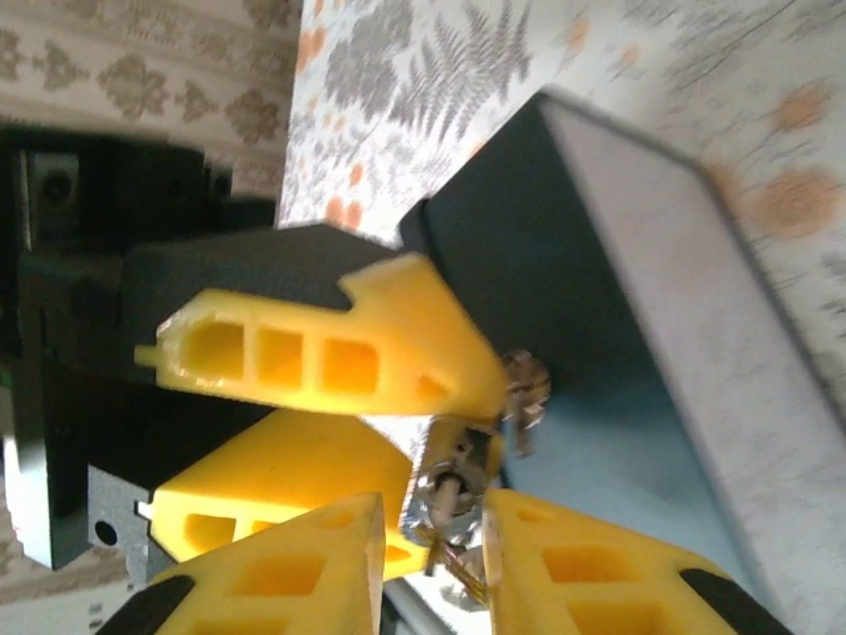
Toward the padlock seen at (463, 450), the blue box seen at (635, 304) must move in the image in this vertical direction: down.
Direction to move the gripper sideways, toward the blue box seen at (635, 304): right.
Which way the blue box seen at (635, 304) moves to reach the padlock seen at (463, 450), left or right in the image: left.
